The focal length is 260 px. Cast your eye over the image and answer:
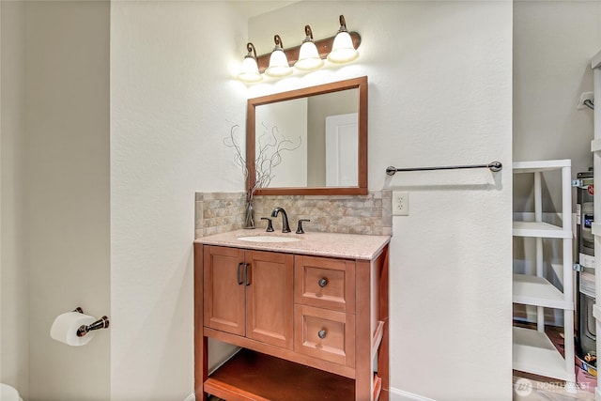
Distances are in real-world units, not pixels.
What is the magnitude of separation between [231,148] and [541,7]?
2104 mm

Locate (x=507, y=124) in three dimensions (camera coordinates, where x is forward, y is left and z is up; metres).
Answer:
(1.23, -0.98, 0.36)

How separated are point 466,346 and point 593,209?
90cm

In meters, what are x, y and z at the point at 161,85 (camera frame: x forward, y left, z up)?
(1.25, 0.66, 0.55)

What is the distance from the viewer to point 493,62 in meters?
1.25

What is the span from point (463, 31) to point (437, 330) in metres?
1.53

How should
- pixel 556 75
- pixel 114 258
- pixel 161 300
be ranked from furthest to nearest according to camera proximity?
1. pixel 556 75
2. pixel 161 300
3. pixel 114 258

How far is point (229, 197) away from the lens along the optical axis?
1.68m

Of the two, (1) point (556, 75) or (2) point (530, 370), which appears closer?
(2) point (530, 370)

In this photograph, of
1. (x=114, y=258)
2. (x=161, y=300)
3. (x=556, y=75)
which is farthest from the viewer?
(x=556, y=75)

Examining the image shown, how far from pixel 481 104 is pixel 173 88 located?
152 cm

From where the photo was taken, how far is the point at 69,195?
1077mm

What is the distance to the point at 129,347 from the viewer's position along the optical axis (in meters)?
1.09

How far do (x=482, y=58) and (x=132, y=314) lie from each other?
1.99 metres

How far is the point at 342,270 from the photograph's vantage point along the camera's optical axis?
1078 millimetres

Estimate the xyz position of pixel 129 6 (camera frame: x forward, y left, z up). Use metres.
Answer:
(1.10, 0.72, 0.82)

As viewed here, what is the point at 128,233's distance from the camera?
1082 mm

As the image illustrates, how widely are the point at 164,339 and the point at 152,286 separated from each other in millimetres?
279

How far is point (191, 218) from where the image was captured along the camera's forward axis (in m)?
1.41

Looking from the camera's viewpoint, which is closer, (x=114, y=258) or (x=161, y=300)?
(x=114, y=258)

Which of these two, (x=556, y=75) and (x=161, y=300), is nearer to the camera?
(x=161, y=300)

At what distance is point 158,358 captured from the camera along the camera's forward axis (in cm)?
122

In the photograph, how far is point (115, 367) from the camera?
1.04 meters
